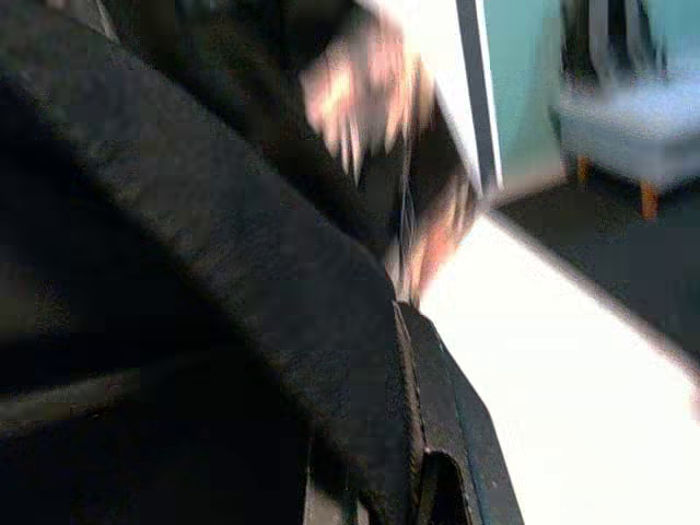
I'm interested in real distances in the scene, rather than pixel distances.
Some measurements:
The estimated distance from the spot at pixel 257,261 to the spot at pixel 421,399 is 3.2 cm.
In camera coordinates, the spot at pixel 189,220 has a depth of 6.0 cm.
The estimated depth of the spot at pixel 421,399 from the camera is 6.7 cm.
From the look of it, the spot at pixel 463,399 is 7.1 cm from the camera.
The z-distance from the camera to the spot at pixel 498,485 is 6.3 cm.
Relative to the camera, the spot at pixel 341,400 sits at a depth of 6.4 cm.
